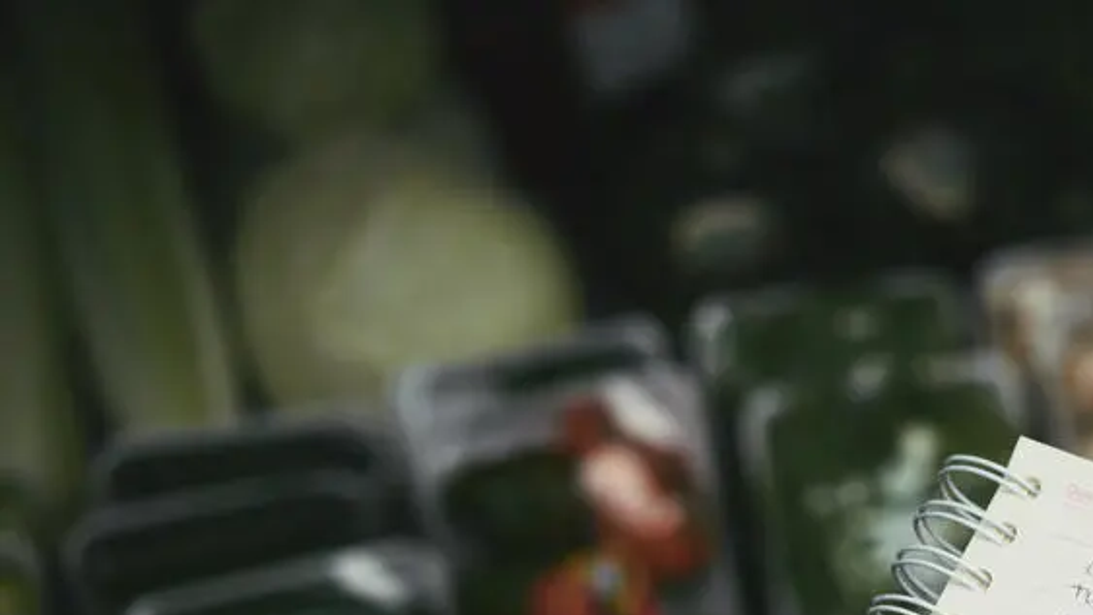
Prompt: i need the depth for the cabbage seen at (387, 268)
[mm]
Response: around 1470 millimeters

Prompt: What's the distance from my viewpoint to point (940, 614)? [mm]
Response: around 968 millimeters

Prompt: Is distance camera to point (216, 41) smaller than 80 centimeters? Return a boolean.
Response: false

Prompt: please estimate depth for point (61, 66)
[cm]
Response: around 143.4 centimeters

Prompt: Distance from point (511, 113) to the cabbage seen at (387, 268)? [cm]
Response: around 11.9 centimeters

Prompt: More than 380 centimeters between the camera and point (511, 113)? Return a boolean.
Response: false

